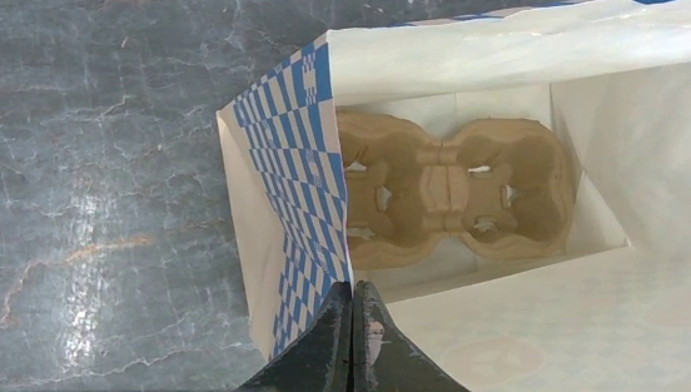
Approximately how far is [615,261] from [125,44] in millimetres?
378

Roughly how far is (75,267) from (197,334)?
0.09m

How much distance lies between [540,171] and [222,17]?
0.854 ft

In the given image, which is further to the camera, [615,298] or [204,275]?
[204,275]

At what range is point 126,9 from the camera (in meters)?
0.37

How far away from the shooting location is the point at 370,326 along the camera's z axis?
0.349 feet

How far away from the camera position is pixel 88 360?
364 mm

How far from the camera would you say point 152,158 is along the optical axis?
0.38 m

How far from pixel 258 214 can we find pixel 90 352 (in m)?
0.15

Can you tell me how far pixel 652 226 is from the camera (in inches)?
15.08

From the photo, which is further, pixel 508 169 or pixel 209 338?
pixel 508 169

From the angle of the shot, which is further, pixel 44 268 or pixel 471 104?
pixel 471 104

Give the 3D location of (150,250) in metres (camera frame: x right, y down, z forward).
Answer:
(-0.135, 0.038, 0.375)

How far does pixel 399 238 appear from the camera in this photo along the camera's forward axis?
0.39 m

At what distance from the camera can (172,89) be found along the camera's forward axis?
1.242 ft

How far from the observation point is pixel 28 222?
355 mm

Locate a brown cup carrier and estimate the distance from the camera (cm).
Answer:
(453, 187), 38.4 cm

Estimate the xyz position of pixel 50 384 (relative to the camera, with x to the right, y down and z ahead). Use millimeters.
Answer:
(-197, 127, 358)
